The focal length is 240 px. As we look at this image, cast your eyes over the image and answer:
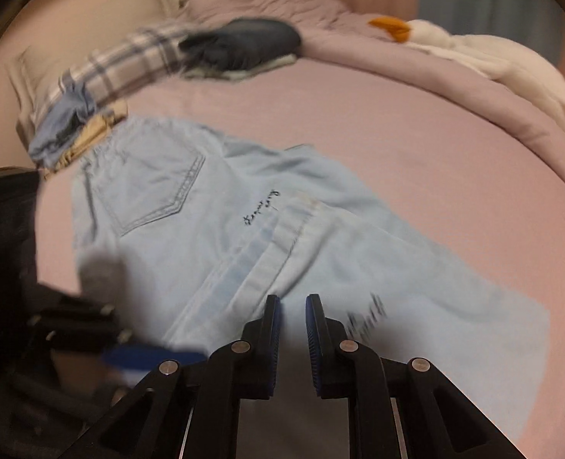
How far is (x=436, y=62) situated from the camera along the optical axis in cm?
34.6

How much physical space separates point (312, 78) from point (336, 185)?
335 mm

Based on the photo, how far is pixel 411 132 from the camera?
29.1 cm

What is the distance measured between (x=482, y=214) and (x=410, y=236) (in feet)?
0.38

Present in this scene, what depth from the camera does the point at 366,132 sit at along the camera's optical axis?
11.52 inches

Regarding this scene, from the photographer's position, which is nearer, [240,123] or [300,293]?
[300,293]

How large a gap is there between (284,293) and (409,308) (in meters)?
0.09

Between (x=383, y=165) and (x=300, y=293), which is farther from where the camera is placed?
(x=383, y=165)

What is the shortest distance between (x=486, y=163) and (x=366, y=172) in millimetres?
214

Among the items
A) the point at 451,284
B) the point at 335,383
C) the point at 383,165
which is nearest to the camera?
the point at 335,383

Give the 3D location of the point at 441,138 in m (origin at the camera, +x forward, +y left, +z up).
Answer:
(0.280, -0.238, 0.140)

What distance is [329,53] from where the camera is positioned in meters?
0.43

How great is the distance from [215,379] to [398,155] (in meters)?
0.29

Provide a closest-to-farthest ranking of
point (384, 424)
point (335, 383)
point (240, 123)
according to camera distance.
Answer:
1. point (384, 424)
2. point (335, 383)
3. point (240, 123)

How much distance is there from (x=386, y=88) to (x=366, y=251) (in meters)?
0.39

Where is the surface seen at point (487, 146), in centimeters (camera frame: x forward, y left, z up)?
(27.1, -34.4, 14.8)

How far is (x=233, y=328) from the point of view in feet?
0.47

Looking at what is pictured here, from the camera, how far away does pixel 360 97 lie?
358 millimetres

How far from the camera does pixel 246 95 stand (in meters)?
0.38

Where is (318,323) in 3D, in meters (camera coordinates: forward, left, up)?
(0.099, -0.016, -0.042)

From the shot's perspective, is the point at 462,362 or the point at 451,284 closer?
the point at 462,362

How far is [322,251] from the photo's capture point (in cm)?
16.9

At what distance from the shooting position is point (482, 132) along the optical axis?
29.7cm
